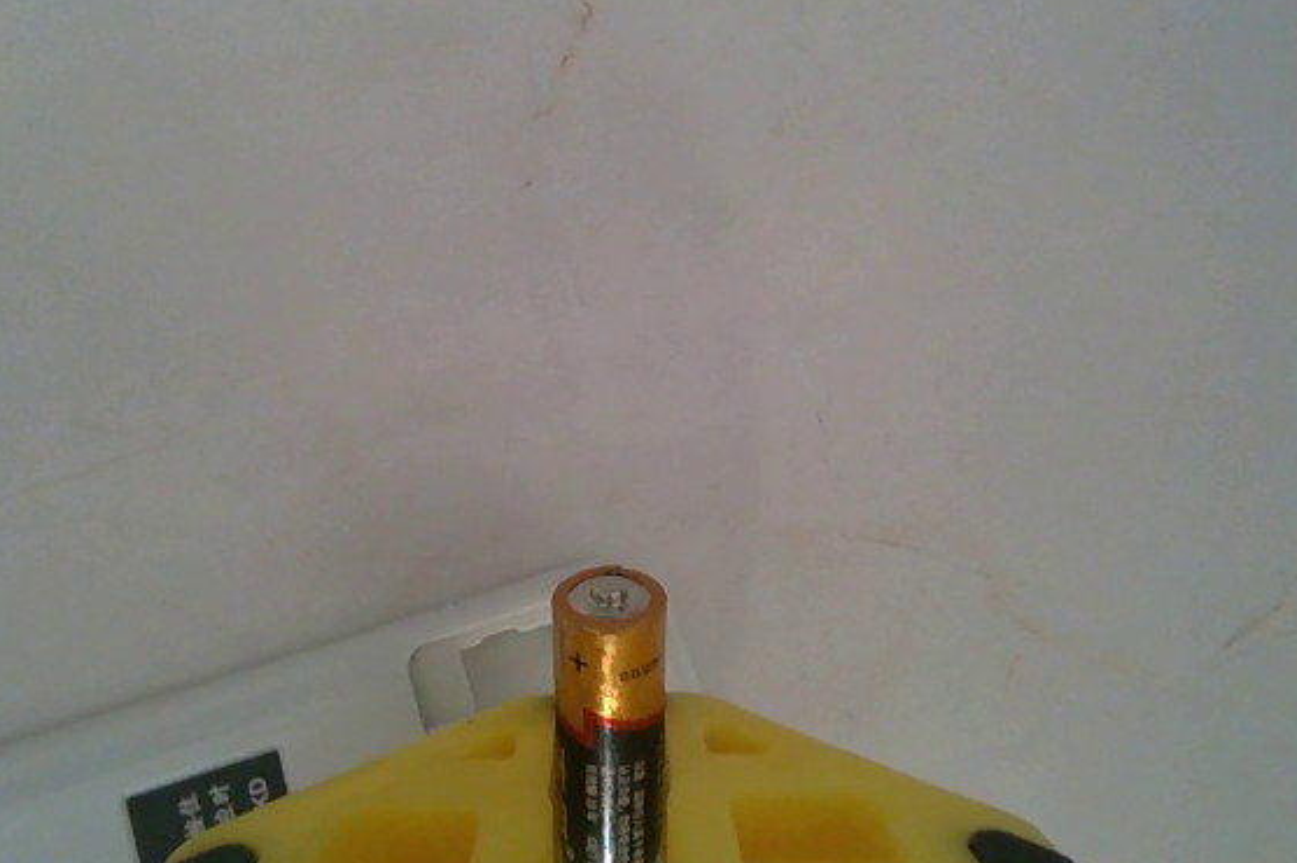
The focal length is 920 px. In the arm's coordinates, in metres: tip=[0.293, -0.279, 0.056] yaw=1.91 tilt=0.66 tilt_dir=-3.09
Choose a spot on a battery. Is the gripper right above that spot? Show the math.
Battery: pixel (607, 607)
Where the gripper would land: (611, 743)
Offset right in the picture ≈ -0.003 m
Offset up in the picture ≈ 0.014 m
Picture right, in the arm's axes = (cos(yaw), sin(yaw)) = (cos(1.91), sin(1.91)) = (-0.333, 0.943)
Picture up, in the arm's axes = (-sin(yaw), cos(yaw)) = (-0.943, -0.333)
Move = offset right × picture right + offset up × picture up = -0.003 × (-0.333, 0.943) + 0.014 × (-0.943, -0.333) = (-0.012, -0.007) m
Target = tip + move = (0.293, -0.279) + (-0.012, -0.007) = (0.281, -0.286) m
Length of the move = √((-0.012)² + (-0.007)²) = 0.014 m
Lined up (within 0.02 m)? 0.014 < 0.02, so yes
